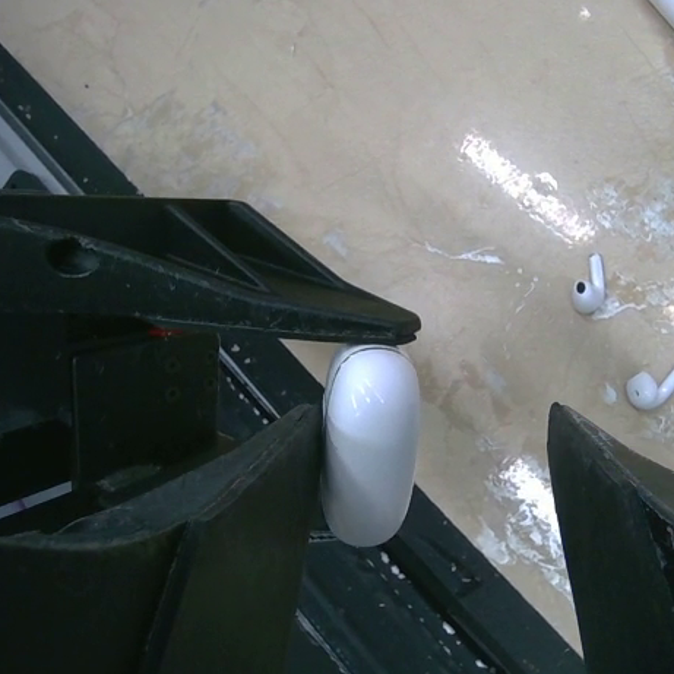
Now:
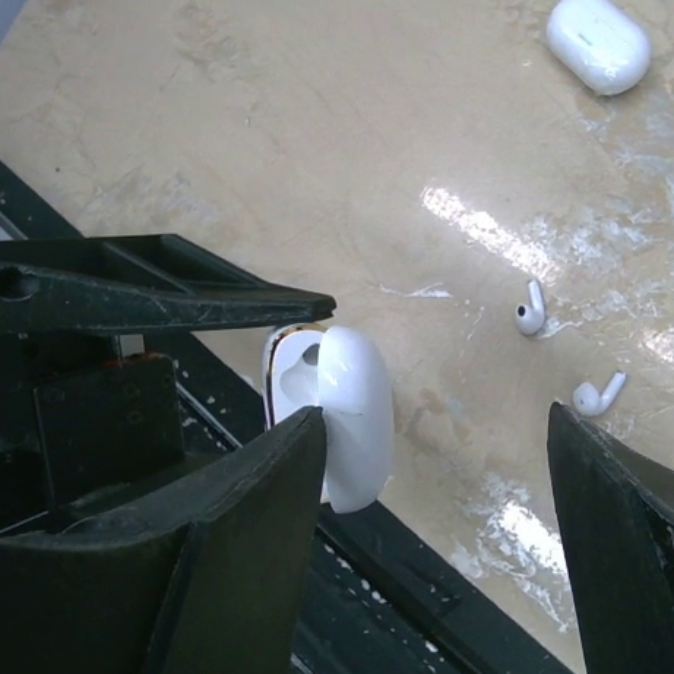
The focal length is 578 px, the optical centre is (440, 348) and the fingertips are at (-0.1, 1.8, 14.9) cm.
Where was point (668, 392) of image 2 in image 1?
out of view
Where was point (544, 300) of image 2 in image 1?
[605, 277]
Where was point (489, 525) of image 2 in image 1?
[521, 511]
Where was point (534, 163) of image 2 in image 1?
[610, 122]
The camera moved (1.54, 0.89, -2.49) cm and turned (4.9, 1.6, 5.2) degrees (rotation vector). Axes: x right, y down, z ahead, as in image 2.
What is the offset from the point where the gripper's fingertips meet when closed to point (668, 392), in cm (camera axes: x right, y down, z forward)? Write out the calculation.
Same point in image 1: out of view, so can't triangulate
Depth ≈ 30.0 cm
Right of the camera ≈ 12.0 cm
Down from the camera ≈ 2.3 cm
Offset = (right, down, depth) − fingertips = (12.0, 2.3, 30.0) − (-0.1, 1.8, 14.9) = (12.1, 0.5, 15.1) cm
Would closing now pinch that exact spot? no
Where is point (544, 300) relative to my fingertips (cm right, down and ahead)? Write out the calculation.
Same point in image 1: (605, 277)
Lens distortion: small
With the camera's turn undone = (605, 277) rotated by (-4.9, -1.6, -5.2) degrees = (582, 313)
Parallax in x = 582 − 544 = 38 px
Pixels from centre = 582 − 440 = 142 px
Depth = (focal length × move right − pixels from centre × move ahead) / parallax = (578 × 1.54 − 142 × (-2.49)) / 38 = (890.12 − (-353.58)) / 38 = 1243.7 / 38 = 32.7 cm
Right of the camera = (x − centre x) × depth / focal length = (544 − 440) × 32.7 / 578 = 5.9 cm
Down from the camera = (y − centre y) × depth / focal length = (300 − 348) × 32.7 / 578 = -2.7 cm
Offset = (right, down, depth) − fingertips = (5.9, -2.7, 32.7) − (-0.1, 1.8, 14.9) = (6.0, -4.5, 17.8) cm
Would closing now pinch that exact spot? no
